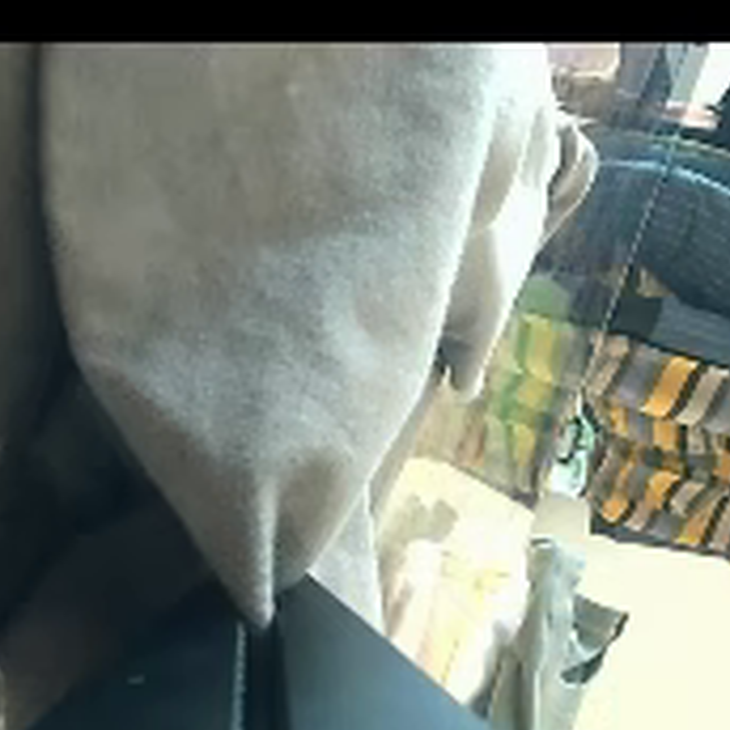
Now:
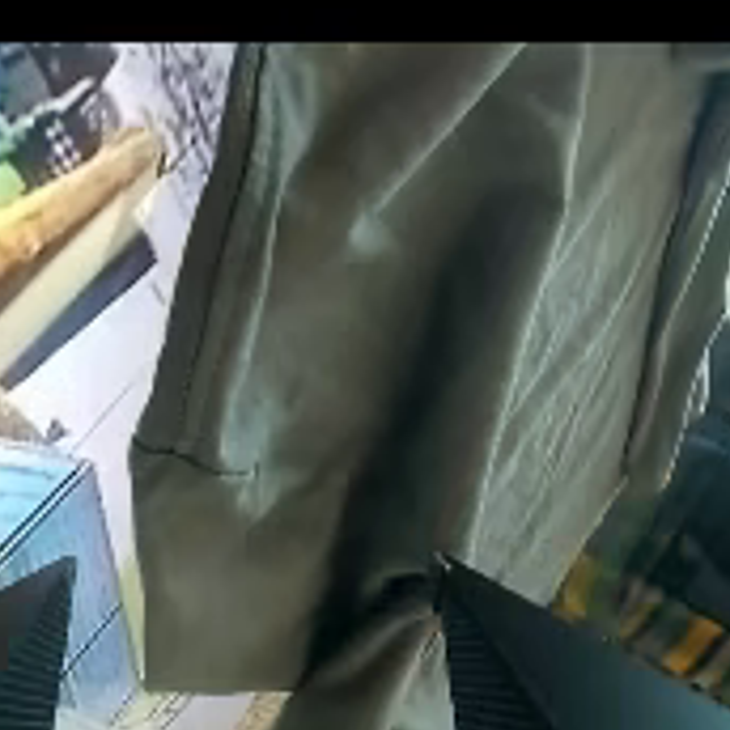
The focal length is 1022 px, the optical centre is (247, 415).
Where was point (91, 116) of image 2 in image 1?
out of view
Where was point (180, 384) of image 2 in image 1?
out of view
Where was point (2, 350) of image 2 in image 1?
out of view
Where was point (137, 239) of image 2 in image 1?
out of view
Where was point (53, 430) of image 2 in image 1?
out of view
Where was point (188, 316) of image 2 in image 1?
out of view
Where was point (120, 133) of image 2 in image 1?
out of view
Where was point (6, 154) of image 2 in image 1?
out of view
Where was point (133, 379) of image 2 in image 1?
out of view
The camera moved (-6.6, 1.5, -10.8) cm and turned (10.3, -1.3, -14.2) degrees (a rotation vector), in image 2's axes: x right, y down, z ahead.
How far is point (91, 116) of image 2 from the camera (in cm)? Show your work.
Same point in image 1: out of view, so can't triangulate
Estimated depth ≈ 17.2 cm
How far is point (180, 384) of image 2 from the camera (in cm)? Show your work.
Same point in image 1: out of view, so can't triangulate
Estimated depth ≈ 22.7 cm
